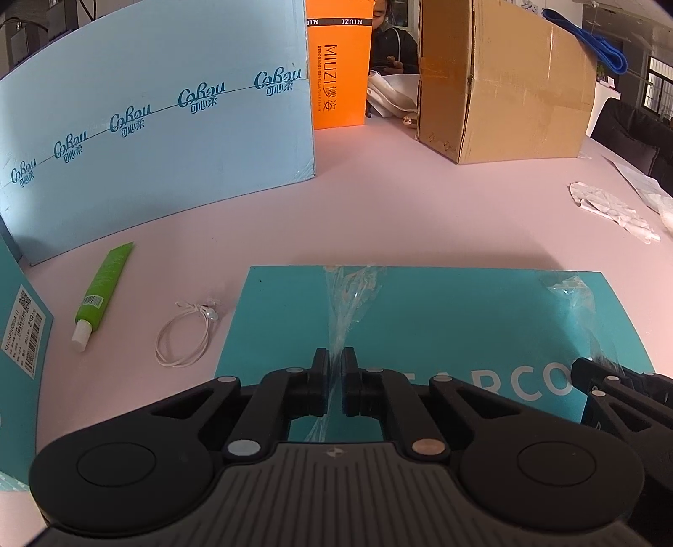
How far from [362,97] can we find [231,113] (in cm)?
32.3

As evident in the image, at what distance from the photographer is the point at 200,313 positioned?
0.786ft

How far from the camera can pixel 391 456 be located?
57 millimetres

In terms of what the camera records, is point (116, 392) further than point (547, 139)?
No

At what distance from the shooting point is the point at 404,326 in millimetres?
184

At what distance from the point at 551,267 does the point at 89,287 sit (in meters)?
0.472

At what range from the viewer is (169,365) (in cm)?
20.2

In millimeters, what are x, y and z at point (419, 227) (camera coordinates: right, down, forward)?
(87, -57, 314)

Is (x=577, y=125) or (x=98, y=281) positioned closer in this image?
(x=98, y=281)

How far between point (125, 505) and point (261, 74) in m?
0.362

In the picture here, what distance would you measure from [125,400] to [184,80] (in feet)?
1.009

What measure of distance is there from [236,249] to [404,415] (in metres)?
0.261

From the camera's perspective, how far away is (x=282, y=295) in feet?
0.673

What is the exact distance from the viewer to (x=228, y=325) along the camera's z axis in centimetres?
23.0

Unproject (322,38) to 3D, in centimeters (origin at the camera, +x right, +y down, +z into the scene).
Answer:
(-2.0, -40.8, 40.8)

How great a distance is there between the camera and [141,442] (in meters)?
0.055

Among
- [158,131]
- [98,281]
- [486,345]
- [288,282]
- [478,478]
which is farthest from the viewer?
[158,131]

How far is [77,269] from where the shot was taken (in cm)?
29.0

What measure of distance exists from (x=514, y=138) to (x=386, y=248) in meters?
0.350

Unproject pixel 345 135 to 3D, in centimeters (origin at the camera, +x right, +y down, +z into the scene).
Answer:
(2.0, -26.4, 52.3)

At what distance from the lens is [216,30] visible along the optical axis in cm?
22.8

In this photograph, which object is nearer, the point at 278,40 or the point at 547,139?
the point at 278,40

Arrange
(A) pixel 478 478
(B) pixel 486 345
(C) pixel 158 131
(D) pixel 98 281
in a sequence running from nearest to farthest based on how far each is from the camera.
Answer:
(A) pixel 478 478 → (B) pixel 486 345 → (D) pixel 98 281 → (C) pixel 158 131
